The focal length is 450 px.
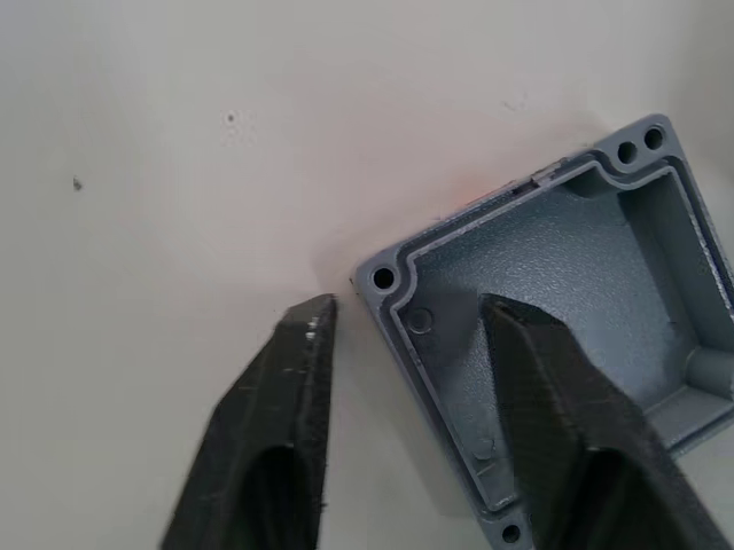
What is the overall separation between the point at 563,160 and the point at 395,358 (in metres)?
0.054

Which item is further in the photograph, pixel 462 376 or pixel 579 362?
pixel 462 376

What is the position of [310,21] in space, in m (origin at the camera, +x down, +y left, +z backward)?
(-0.057, 0.013, -0.101)

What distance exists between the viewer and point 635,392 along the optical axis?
4.28 inches

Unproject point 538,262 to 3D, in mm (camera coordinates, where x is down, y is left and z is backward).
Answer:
(-3, -40, -106)

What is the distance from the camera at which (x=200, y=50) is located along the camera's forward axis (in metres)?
0.100

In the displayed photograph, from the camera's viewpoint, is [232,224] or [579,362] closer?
[579,362]

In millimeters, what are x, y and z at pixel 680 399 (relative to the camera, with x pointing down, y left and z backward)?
(30, -75, -107)

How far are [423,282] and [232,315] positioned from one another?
4.5 cm

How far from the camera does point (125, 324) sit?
0.102 metres

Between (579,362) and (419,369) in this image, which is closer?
(579,362)

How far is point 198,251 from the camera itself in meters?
0.103

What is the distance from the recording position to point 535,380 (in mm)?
68

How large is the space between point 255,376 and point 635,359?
92 millimetres

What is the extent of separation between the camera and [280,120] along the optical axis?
0.102 meters

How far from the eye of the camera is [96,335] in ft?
0.334

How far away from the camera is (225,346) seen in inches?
4.08

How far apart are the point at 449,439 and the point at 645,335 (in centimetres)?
5.6

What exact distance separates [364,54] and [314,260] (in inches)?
1.92

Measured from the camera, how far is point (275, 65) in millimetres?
101

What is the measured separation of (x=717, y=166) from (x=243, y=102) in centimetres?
11.9
